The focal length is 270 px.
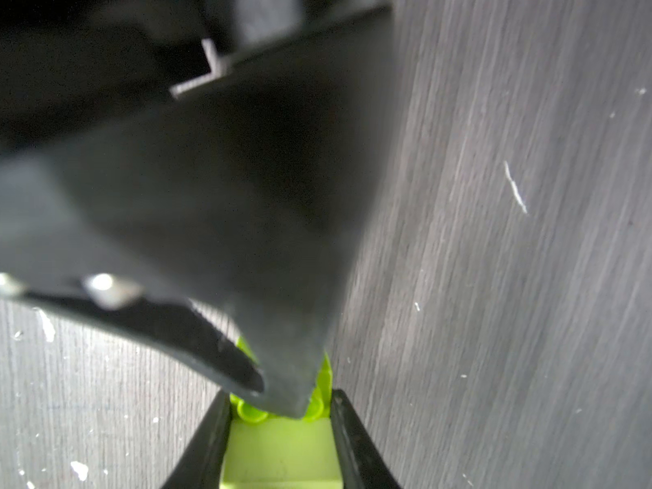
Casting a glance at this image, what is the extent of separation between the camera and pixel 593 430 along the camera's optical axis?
157mm

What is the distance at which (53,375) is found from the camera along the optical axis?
0.113m

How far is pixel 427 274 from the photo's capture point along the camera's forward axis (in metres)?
0.128

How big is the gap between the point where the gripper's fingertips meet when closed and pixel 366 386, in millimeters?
52

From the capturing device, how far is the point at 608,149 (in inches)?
5.10

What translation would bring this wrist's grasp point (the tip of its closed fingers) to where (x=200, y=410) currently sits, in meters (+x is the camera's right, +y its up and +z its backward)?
(-0.050, -0.024, -0.032)

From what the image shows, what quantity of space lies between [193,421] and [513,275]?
0.163 m

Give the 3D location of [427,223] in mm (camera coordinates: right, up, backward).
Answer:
(42, 9, -124)

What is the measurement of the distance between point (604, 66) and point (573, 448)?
6.57 inches

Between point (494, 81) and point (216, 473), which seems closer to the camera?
point (216, 473)

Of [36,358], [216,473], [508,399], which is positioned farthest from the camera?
[508,399]

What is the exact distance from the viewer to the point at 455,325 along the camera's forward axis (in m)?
0.135

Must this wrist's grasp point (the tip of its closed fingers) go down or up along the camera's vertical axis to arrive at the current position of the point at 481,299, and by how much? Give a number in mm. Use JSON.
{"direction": "up", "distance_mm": 28}

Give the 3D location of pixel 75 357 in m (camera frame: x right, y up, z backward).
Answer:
(-0.117, -0.049, -0.113)

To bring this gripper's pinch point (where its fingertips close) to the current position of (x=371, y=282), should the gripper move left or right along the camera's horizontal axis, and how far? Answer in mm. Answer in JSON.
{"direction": "right", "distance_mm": 31}

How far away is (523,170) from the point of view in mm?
126

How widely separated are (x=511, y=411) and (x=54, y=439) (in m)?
0.227

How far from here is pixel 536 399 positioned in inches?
5.86

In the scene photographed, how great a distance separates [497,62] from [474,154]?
0.106 feet

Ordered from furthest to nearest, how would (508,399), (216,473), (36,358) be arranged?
(508,399) → (36,358) → (216,473)

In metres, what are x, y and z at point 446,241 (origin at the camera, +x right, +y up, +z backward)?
(0.051, 0.001, -0.127)

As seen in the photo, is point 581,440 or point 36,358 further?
point 581,440

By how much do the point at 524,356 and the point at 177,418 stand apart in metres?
0.169

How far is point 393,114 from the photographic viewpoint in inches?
4.46

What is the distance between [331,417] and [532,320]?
0.109 metres

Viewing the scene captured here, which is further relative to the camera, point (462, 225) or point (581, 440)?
point (581, 440)

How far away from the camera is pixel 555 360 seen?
146 millimetres
